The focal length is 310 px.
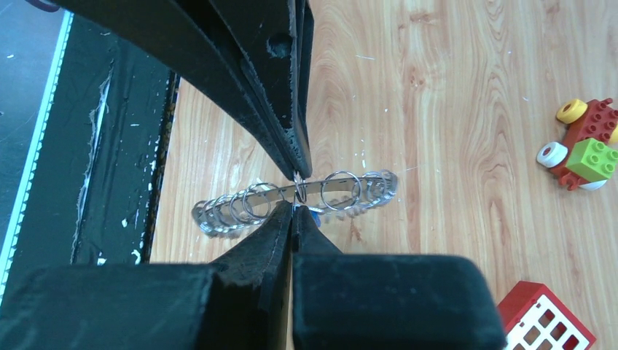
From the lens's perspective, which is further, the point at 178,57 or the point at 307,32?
the point at 307,32

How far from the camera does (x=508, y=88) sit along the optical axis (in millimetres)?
377

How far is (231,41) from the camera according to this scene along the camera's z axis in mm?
93

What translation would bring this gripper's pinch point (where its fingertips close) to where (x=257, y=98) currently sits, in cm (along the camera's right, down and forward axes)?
(-1.1, -4.5, -3.9)

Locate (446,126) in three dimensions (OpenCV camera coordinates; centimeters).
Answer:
(16.2, -5.4, 35.9)

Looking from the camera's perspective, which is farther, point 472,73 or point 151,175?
point 472,73

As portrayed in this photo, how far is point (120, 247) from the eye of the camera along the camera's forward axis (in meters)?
0.31

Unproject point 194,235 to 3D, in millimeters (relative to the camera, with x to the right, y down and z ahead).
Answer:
(-112, 62, 313)

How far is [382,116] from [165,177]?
0.25 m

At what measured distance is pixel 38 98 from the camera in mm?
333

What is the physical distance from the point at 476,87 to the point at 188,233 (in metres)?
0.37

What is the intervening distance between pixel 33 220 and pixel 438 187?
41.6 cm

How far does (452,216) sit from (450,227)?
0.01 metres

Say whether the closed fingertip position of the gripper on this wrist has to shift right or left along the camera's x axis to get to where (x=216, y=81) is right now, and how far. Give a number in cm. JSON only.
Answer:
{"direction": "left", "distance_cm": 2.3}

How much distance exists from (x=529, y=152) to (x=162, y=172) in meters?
0.41

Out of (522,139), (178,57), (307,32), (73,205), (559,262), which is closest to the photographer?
(178,57)

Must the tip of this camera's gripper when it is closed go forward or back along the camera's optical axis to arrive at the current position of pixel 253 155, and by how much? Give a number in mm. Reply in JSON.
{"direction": "forward", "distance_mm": 187}

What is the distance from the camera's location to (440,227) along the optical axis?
33.1 cm

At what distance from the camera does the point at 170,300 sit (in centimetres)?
3.1

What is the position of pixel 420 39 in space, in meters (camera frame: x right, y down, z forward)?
(0.142, -0.166, 0.385)

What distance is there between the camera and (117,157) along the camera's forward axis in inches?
12.83

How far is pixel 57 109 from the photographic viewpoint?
0.33 m

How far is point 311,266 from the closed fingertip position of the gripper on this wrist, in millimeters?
116

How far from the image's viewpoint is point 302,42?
145mm

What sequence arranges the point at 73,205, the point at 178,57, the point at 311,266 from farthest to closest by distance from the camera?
the point at 73,205
the point at 178,57
the point at 311,266

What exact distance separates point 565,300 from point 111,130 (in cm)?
51.0
